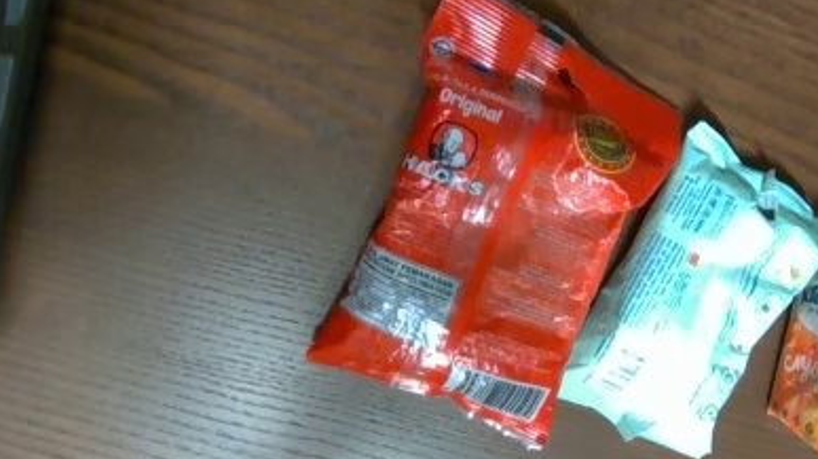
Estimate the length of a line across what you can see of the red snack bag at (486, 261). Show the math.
Physical size: about 15.0 cm
Edges: (436, 393), (572, 42)
Apparent size = sqrt((572 - 436)^2 + (393 - 42)^2) = 376 px
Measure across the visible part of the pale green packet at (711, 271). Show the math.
Physical size: about 12.6 cm
Edges: (614, 421), (773, 176)
Apparent size = sqrt((773 - 614)^2 + (421 - 176)^2) = 292 px
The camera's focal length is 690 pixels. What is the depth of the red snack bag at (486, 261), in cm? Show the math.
Distance = focal length * physical size / apparent size = 690 * 15.0 / 376 = 27.5 cm
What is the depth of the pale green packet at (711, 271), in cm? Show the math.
Distance = focal length * physical size / apparent size = 690 * 12.6 / 292 = 29.8 cm
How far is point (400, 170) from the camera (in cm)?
26.7
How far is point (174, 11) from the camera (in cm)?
27.1
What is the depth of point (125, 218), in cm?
28.8
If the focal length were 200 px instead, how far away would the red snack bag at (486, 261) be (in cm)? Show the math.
Distance = focal length * physical size / apparent size = 200 * 15.0 / 376 = 8.0 cm
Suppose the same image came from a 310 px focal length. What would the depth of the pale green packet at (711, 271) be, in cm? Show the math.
Distance = focal length * physical size / apparent size = 310 * 12.6 / 292 = 13.4 cm
